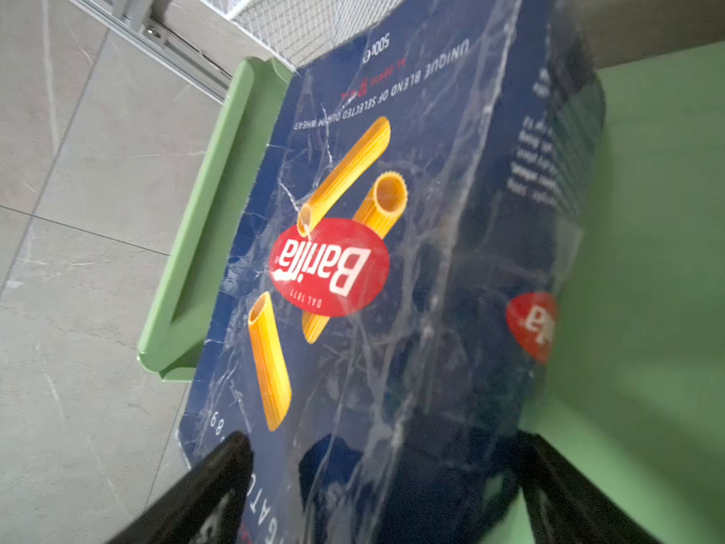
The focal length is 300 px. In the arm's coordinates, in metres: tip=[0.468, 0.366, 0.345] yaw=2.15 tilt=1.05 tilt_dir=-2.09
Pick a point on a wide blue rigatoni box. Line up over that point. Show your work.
Wide blue rigatoni box: at (393, 218)
Where the gripper would land: (382, 445)
Error right in the picture ≈ 0.022 m
Error up in the picture ≈ 0.057 m
Picture right, in the arm's axes = (cos(yaw), sin(yaw)) = (cos(2.15), sin(2.15)) = (-0.547, 0.837)
Picture up, in the arm's axes = (-sin(yaw), cos(yaw)) = (-0.837, -0.547)
Move = error right × picture right + error up × picture up = 0.022 × (-0.547, 0.837) + 0.057 × (-0.837, -0.547) = (-0.060, -0.013) m
Target = tip + move = (0.468, 0.366) + (-0.060, -0.013) = (0.408, 0.353) m
Length of the move = √((-0.060)² + (-0.013)²) = 0.061 m
Already lined up (within 0.02 m)? 0.061 ≥ 0.02, so no
